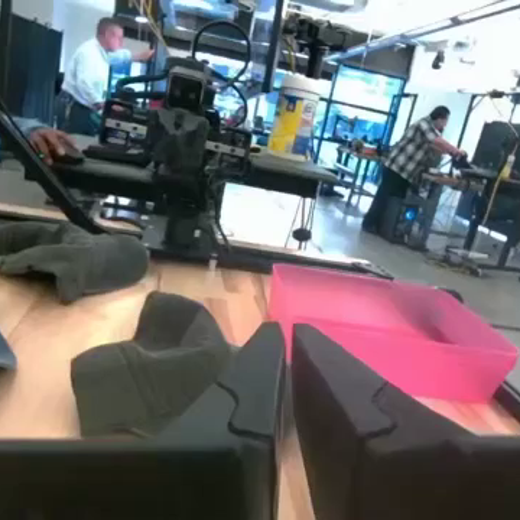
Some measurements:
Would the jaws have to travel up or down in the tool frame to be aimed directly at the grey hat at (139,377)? Down.
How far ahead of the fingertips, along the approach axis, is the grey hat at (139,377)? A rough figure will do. 21 cm.
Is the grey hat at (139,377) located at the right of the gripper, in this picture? No.
